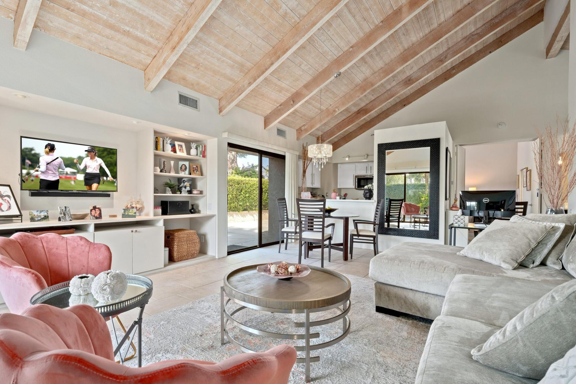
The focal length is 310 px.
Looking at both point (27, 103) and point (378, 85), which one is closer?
point (27, 103)

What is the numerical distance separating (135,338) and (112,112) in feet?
8.52

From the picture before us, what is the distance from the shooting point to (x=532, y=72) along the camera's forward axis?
22.4 feet

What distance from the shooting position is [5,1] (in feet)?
8.34

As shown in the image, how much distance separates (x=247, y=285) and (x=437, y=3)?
17.3 ft

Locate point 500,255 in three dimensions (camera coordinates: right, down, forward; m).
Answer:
(1.66, 0.51, 2.66)

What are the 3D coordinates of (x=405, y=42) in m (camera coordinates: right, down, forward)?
(2.01, -2.60, 5.79)

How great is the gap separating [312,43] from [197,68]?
5.84 feet

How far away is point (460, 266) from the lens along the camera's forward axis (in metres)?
2.55

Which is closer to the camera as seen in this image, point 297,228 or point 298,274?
point 298,274

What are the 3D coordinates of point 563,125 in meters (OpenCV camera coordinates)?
(4.86, -1.18, 6.17)

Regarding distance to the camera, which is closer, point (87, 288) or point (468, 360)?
point (468, 360)

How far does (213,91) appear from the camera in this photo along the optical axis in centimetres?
488

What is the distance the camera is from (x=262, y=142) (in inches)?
245

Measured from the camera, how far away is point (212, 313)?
2695 mm

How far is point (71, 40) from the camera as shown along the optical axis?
10.2ft

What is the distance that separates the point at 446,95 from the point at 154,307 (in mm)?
7482

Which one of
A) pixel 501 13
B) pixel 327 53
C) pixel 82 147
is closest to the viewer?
pixel 82 147

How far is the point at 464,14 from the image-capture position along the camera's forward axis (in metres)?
5.32

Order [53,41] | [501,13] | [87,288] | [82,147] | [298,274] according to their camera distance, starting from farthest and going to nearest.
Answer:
[501,13], [82,147], [53,41], [298,274], [87,288]

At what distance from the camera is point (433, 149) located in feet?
20.8

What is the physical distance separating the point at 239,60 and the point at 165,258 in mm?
3041

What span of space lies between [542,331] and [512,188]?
39.5 feet
